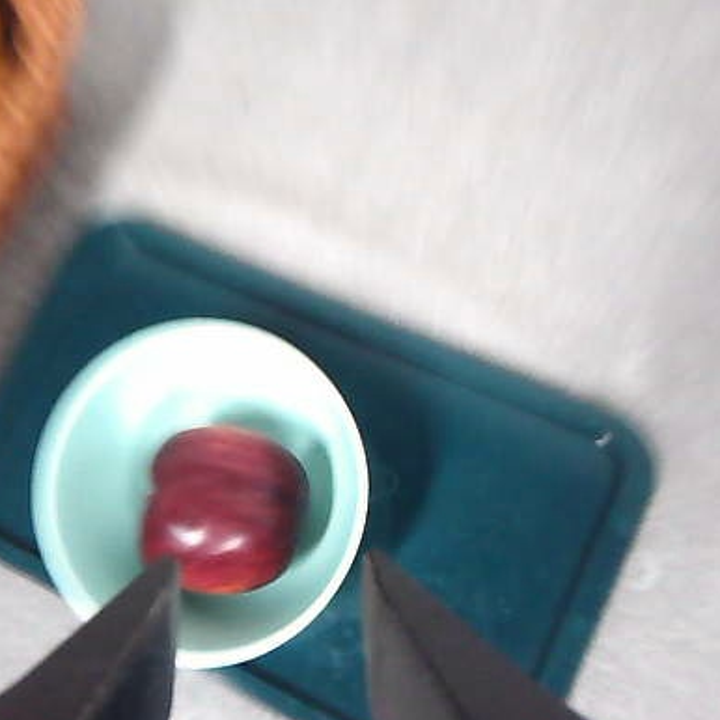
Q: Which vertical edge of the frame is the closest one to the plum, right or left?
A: left
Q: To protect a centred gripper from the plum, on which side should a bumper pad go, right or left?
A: left
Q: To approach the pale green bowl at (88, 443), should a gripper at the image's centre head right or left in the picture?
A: left
